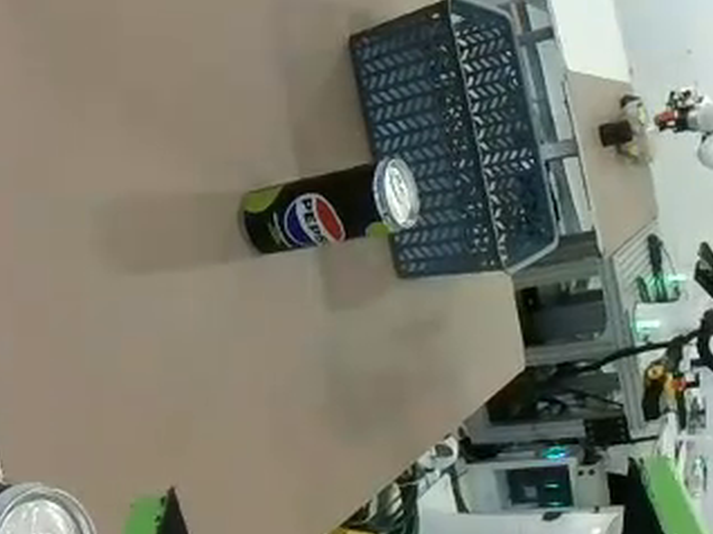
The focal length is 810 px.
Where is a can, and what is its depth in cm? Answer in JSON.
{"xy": [364, 200], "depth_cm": 60.6}
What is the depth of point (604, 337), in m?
2.873
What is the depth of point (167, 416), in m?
0.555
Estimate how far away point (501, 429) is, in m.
3.267
